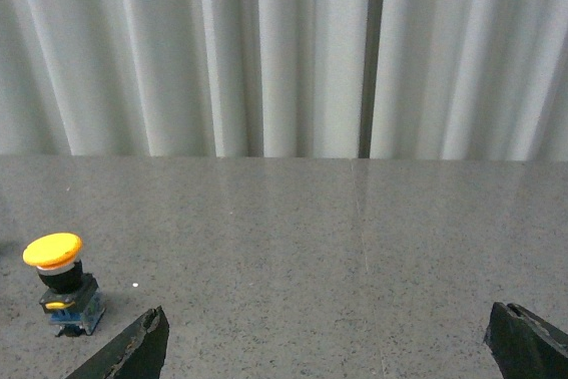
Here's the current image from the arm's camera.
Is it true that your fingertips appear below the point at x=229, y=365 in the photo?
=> no
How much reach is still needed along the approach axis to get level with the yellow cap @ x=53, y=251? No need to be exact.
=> approx. 0.16 m
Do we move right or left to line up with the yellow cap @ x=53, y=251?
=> left
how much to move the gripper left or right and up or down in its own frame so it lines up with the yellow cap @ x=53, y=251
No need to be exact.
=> left by 0.17 m / down by 0.09 m
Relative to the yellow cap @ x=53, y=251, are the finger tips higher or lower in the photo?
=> lower
